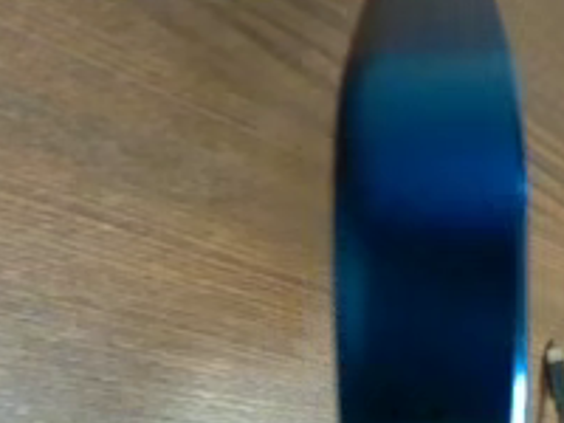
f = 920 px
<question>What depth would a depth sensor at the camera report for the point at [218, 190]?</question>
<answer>31.7cm</answer>
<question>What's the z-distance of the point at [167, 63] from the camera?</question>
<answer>30.0cm</answer>
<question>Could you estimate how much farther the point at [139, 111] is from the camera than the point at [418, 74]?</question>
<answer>23.8cm</answer>
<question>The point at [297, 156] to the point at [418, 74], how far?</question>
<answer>27.8cm</answer>
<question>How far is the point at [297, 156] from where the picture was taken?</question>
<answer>33.5cm</answer>
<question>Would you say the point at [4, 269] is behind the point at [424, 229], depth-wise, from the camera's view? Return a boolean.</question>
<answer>True</answer>
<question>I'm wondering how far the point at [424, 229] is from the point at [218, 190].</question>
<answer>26.3cm</answer>
